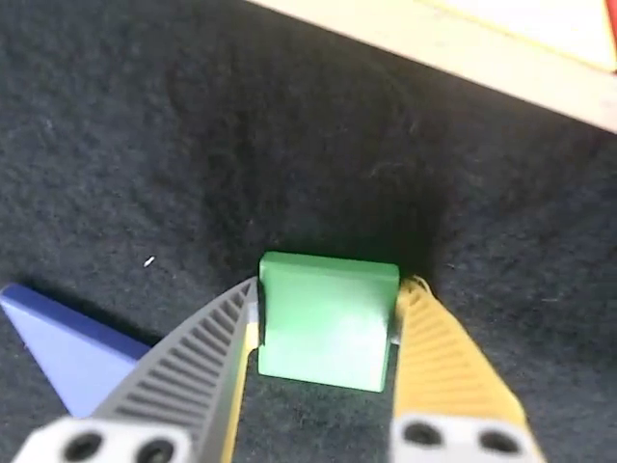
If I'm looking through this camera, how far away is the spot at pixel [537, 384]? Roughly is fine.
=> ~13 cm
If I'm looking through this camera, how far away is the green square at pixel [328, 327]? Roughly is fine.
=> ~13 cm
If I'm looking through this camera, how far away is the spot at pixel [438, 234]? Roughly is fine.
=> ~12 cm
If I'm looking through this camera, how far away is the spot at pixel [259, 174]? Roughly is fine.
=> ~12 cm
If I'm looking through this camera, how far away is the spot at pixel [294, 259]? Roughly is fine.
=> ~12 cm
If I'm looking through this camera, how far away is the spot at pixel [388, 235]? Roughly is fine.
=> ~12 cm
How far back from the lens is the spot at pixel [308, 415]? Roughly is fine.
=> ~16 cm
